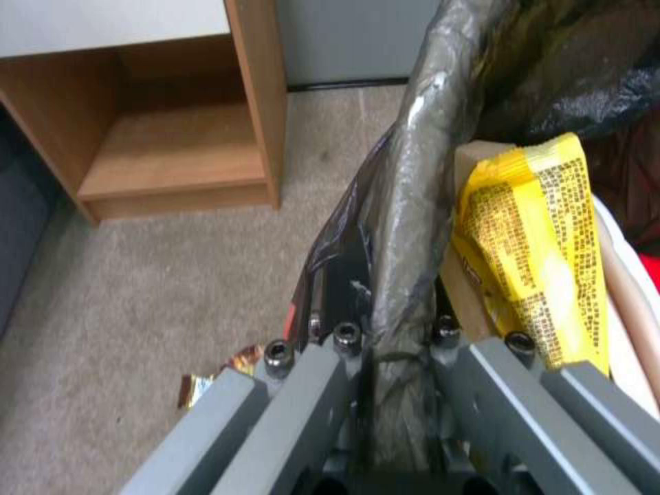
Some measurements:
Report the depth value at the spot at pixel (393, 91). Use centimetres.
approximately 82.8 cm
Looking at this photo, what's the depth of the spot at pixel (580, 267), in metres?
approximately 0.154 m
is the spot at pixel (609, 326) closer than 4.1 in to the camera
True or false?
false
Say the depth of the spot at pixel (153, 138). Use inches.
approximately 27.7 in
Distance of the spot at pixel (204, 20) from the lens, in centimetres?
approximately 45.9 cm
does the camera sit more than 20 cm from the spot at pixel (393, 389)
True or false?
false
